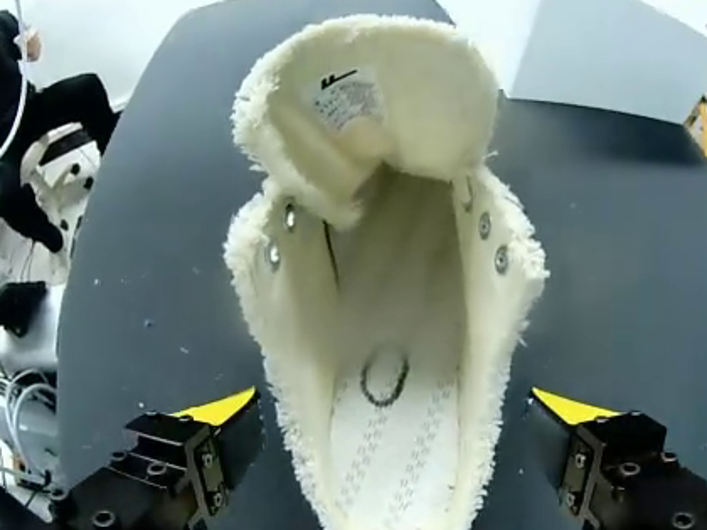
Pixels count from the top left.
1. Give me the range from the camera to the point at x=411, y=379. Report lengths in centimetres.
16.7 cm from the camera.
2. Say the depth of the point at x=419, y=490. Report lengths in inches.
That's 5.5 in.
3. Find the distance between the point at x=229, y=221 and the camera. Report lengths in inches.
9.0 in from the camera.
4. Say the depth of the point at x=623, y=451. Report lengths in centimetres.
That's 5.7 cm.
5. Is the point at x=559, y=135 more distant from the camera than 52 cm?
No.
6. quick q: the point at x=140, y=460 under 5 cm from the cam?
No.
